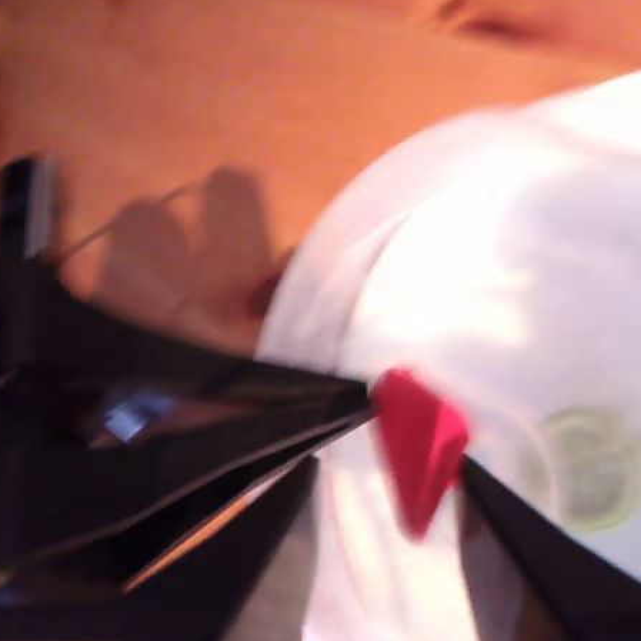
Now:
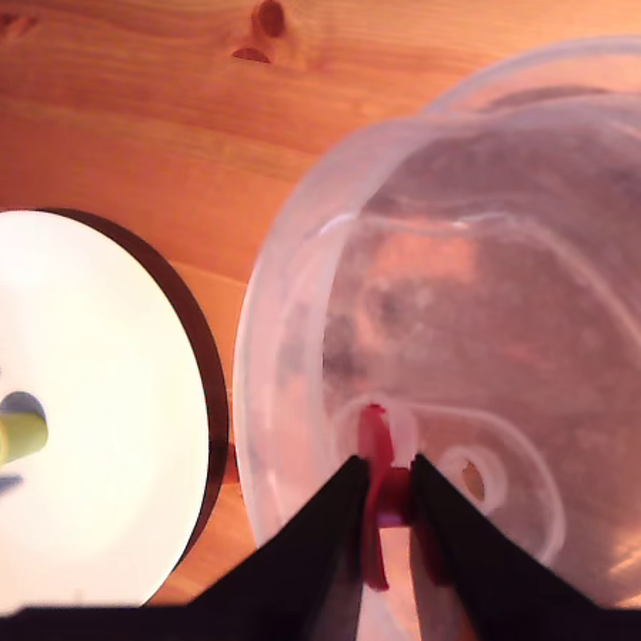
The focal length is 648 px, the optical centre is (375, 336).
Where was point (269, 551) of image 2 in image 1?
on the gripper
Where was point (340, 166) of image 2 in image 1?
out of view
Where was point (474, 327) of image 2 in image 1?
out of view
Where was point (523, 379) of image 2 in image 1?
out of view
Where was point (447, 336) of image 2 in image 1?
out of view
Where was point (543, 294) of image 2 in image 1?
out of view
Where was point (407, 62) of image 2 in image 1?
out of view
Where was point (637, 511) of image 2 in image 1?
out of view
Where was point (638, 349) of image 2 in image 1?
out of view
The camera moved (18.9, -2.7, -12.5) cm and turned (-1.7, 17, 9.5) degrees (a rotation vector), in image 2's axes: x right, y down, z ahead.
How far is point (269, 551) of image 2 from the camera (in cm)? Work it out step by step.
Same point in image 1: it moves with the camera, so can't triangulate
Depth by eye ≈ 9.1 cm
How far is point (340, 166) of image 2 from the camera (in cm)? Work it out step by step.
Same point in image 1: out of view, so can't triangulate
Depth by eye ≈ 27.5 cm
